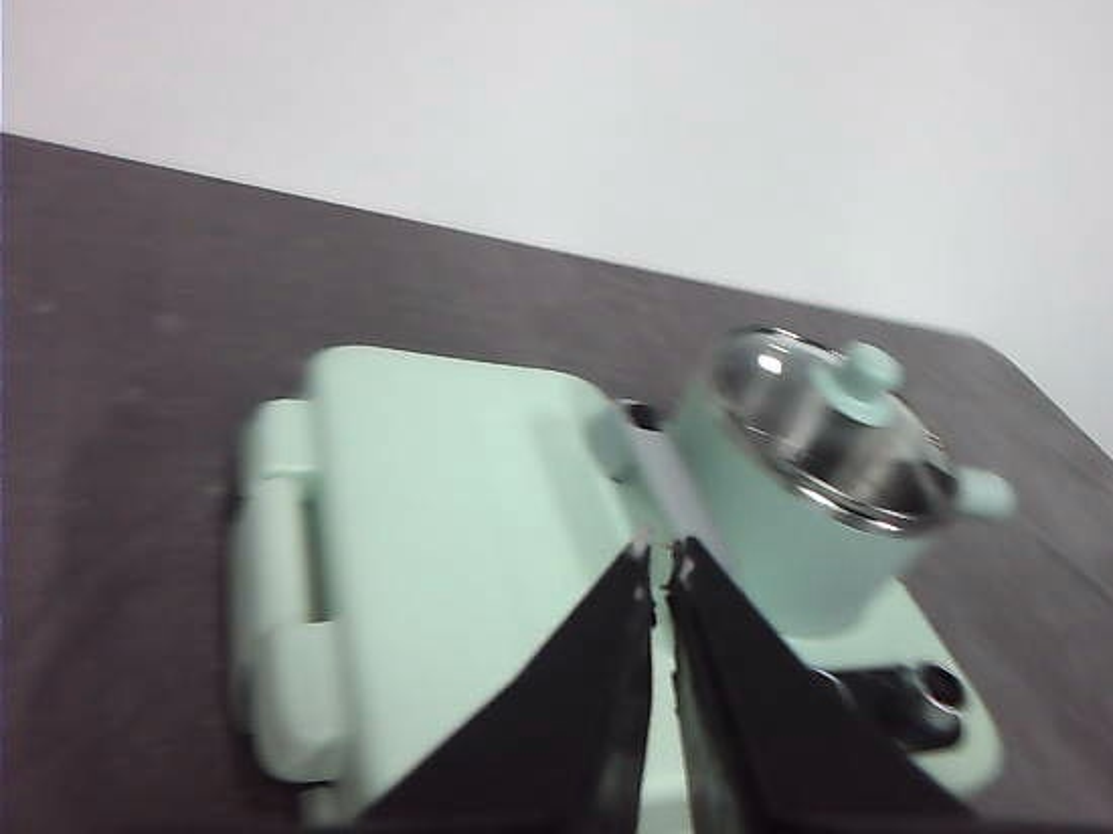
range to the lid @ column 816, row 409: 48.6 centimeters
